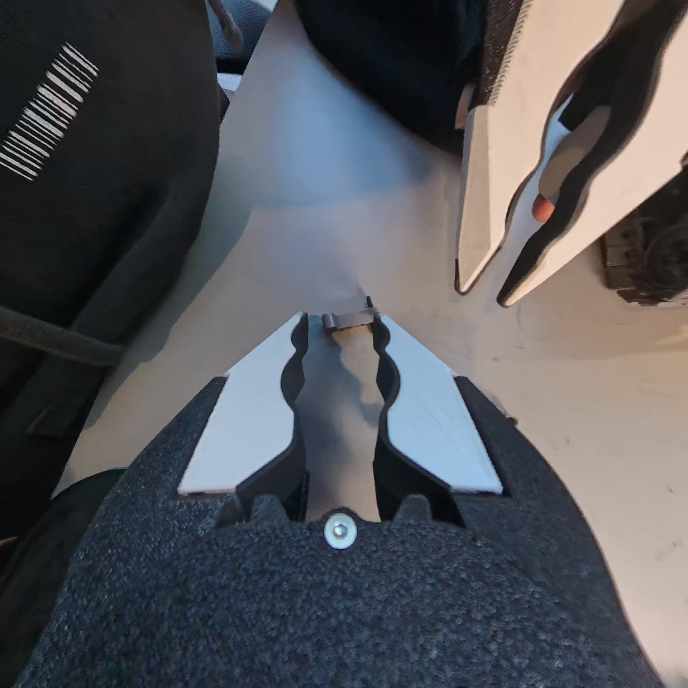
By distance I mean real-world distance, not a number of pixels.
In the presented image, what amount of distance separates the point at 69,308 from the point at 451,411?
16.7 centimetres

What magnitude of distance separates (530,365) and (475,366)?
1.18 inches

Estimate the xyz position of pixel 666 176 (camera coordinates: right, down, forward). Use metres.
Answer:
(0.104, -0.054, 0.093)

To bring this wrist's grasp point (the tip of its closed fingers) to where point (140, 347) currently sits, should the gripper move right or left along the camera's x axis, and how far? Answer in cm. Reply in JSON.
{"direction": "left", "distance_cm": 11.8}

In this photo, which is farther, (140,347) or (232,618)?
(140,347)

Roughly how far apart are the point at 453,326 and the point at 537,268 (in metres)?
0.057

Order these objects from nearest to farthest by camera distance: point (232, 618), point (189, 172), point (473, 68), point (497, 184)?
point (232, 618), point (497, 184), point (189, 172), point (473, 68)

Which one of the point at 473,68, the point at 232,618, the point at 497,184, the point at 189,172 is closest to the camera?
the point at 232,618

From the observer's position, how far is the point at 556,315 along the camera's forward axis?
0.163 m

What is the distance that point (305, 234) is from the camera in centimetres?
17.6

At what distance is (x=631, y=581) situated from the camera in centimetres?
14.1

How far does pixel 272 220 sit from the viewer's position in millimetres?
178

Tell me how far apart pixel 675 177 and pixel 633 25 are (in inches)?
4.14

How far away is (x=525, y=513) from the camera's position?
5.8 centimetres

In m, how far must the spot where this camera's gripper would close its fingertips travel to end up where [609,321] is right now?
0.149

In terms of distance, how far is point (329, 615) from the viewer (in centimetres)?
4.2

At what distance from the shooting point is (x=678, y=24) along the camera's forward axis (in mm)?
77

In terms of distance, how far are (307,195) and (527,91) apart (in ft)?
0.405

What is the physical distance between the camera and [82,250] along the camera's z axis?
0.415 feet

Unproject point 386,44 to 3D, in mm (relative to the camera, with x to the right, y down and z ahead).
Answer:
(26, -183, 177)

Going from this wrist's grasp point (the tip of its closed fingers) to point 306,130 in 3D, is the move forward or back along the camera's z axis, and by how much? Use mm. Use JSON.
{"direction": "forward", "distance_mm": 36}

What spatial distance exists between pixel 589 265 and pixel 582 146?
79 mm

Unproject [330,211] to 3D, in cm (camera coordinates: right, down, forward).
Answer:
(-0.8, -8.2, 17.8)

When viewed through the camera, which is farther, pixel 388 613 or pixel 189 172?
pixel 189 172

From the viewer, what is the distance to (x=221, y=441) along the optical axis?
0.072 meters

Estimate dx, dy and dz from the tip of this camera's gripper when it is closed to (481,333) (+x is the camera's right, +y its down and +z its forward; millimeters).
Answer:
(77, 9, 10)
